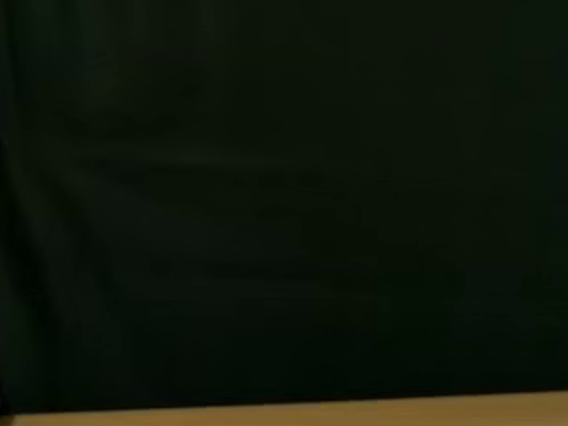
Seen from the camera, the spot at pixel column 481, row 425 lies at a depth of 66.6 cm.
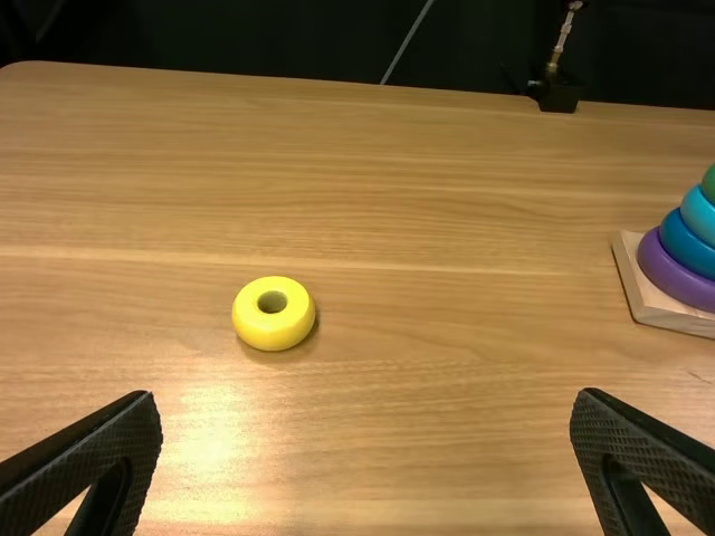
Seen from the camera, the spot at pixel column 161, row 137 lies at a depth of 42.5 cm.
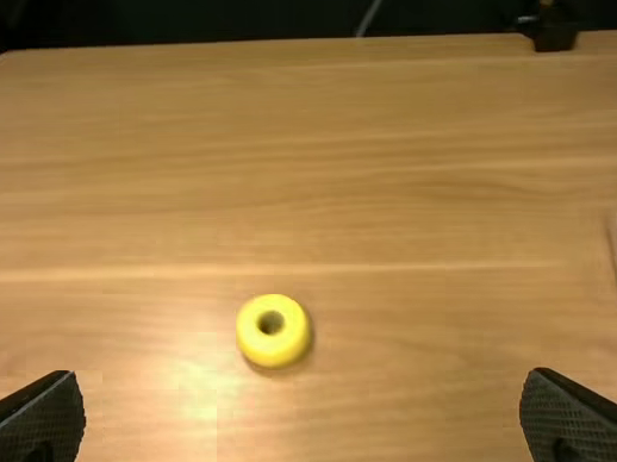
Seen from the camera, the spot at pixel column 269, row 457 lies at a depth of 26.5 cm.
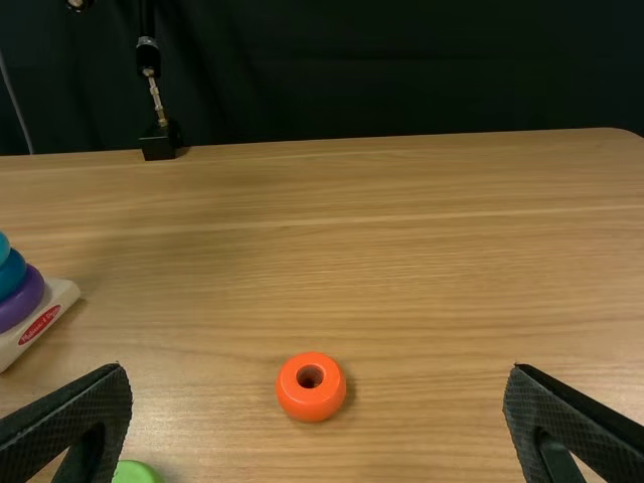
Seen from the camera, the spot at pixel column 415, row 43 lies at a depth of 61.5 cm.
